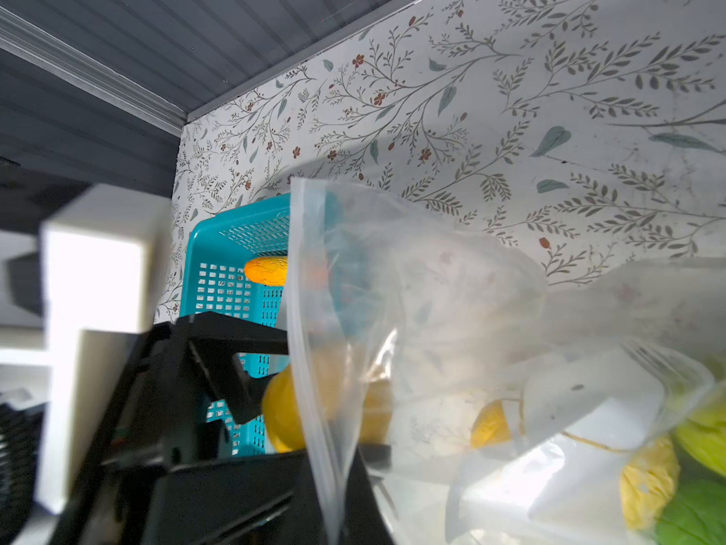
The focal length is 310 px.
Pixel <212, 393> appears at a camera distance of 15.5 centimetres.
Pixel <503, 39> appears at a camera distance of 32.2 centimetres.
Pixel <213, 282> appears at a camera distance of 42.0 centimetres.
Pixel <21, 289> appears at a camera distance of 6.0 centimetres.
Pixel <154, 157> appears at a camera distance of 66.6 centimetres.
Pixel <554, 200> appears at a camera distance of 28.2 centimetres.
